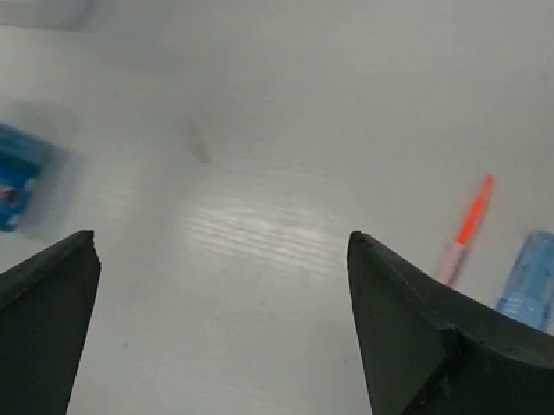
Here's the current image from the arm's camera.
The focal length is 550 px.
distance left right from fingers to the orange pen at (464, 229) (metres)? Answer: 0.134m to the right.
Do you know how far the fingertips are from the blue stub at (531, 277) (metres)? Answer: Around 0.220m.
Report the distance the orange pen at (464, 229) lies ahead of the fingertips along the gripper's heading. Give it in metres. Answer: Around 0.099m.
